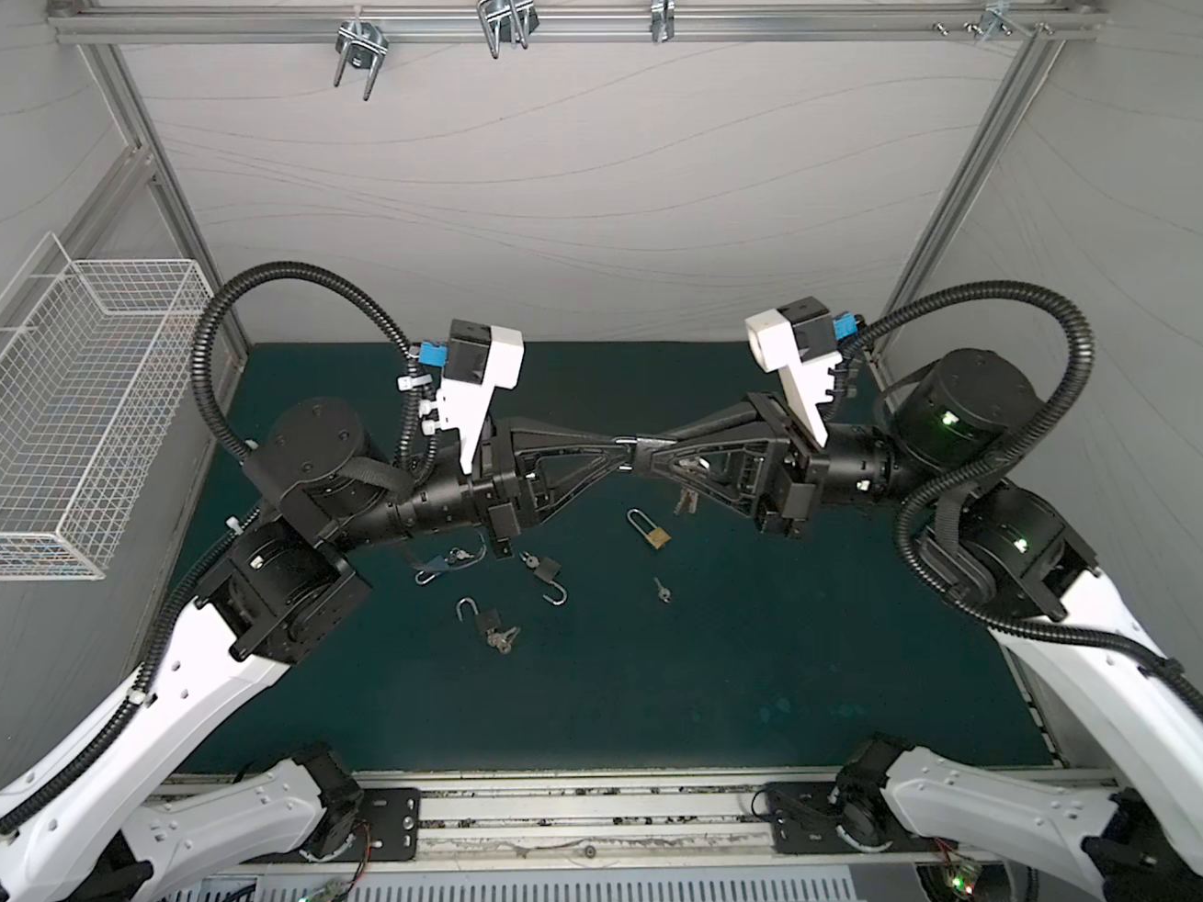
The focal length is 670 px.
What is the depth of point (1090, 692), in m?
0.408
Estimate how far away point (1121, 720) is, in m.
0.401
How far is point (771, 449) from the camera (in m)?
0.435
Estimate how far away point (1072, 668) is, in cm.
40.8
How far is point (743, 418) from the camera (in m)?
0.463
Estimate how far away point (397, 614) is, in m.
0.919
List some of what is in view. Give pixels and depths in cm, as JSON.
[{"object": "brass padlock", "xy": [657, 537], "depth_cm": 98.0}, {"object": "black padlock open shackle", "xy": [549, 568], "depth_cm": 95.0}, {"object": "black padlock with keys", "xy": [503, 637], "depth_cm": 88.5}]
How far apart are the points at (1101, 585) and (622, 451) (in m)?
0.310
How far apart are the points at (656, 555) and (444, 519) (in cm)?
59.0
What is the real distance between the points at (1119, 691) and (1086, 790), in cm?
18.5
